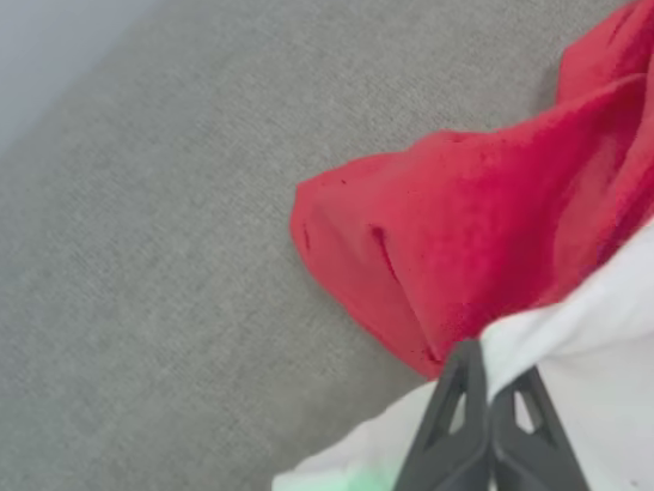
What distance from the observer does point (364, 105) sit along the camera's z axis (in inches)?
10.62

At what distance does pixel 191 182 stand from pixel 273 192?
36mm

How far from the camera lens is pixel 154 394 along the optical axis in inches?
10.55

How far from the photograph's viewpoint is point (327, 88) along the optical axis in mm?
278

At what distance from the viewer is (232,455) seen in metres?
0.25

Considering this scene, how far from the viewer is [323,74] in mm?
280

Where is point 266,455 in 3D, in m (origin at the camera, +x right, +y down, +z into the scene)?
(-0.023, 0.082, 0.244)

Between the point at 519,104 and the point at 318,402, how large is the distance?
148 mm

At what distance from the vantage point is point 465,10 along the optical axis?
0.867 ft

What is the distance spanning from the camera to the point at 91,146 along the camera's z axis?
0.938 ft

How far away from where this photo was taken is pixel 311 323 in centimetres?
25.3

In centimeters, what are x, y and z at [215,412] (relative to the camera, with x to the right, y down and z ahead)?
(-4.3, 6.8, 25.7)

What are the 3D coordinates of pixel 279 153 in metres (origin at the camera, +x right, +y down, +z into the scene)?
(-0.020, -0.040, 0.276)

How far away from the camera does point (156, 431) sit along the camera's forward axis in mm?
264
